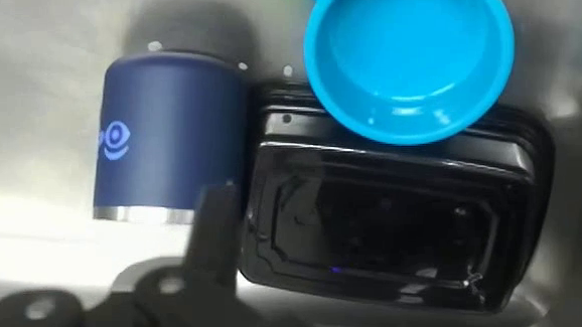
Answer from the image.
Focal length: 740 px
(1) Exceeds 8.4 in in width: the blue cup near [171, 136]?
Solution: No.
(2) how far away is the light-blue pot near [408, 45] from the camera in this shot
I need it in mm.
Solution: It's about 468 mm away.
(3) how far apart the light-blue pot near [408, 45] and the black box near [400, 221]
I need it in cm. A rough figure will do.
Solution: About 11 cm apart.
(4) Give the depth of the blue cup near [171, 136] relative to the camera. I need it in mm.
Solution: 414 mm.
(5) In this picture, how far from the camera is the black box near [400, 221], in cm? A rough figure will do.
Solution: Depth: 46 cm.
